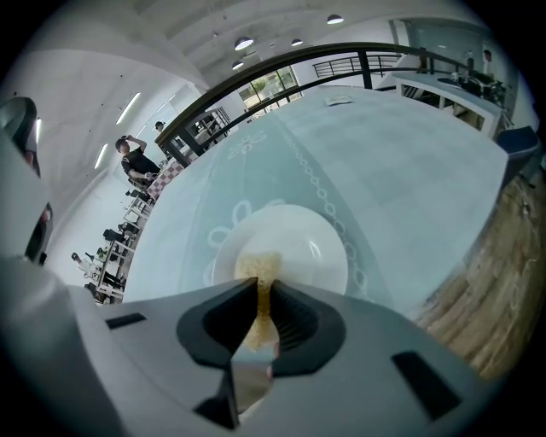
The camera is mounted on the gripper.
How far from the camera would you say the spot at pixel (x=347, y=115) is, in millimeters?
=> 241 mm.
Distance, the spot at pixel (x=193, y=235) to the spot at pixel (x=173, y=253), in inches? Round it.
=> 3 in.
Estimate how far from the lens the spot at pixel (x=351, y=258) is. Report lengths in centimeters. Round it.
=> 10 cm.
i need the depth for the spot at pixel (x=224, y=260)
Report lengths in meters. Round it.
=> 0.16 m.
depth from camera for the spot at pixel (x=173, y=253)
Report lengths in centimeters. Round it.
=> 24 cm.
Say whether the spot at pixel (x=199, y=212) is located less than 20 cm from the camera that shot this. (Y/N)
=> N.
